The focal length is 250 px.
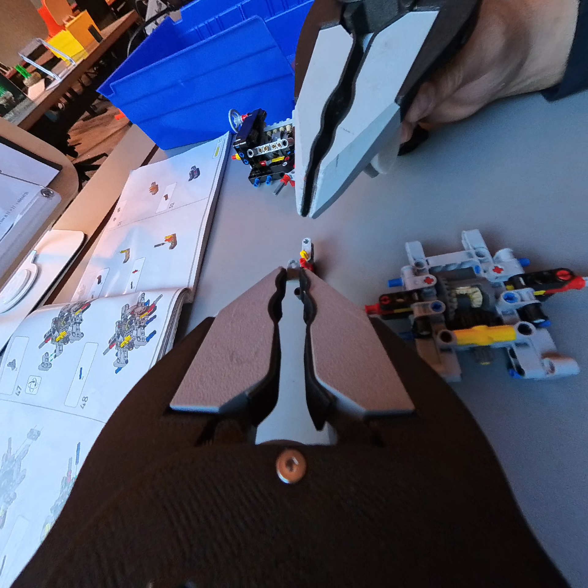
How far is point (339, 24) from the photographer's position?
13.4 centimetres

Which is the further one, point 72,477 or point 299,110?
point 72,477

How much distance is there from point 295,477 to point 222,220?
267 millimetres

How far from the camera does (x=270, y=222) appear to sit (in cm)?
24.5

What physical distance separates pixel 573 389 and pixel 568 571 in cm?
7.0

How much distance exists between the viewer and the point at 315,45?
0.14 meters

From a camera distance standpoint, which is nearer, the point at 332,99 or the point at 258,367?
the point at 258,367

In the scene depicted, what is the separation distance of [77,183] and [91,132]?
3978 mm

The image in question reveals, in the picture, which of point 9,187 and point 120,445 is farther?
point 9,187

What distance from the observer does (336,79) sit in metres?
0.13

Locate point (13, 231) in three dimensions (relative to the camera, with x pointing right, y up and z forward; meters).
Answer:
(-0.320, 0.071, 0.282)

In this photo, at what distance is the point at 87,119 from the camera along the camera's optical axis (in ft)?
11.18

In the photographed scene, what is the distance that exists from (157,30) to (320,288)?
1.874 ft

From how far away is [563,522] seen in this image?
3.93 inches

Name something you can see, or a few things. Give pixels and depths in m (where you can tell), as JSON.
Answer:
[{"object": "black build", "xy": [264, 149], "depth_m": 0.250}, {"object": "small grey bush", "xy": [292, 264]}, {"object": "blue bin", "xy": [206, 79], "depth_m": 0.292}, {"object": "open manual", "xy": [143, 222], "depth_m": 0.327}, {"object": "grey worktop", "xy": [413, 197], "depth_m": 0.197}]

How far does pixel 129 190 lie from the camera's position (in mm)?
391

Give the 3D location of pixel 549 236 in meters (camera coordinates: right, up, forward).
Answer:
(0.154, 0.035, 0.148)

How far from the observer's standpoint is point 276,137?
255mm
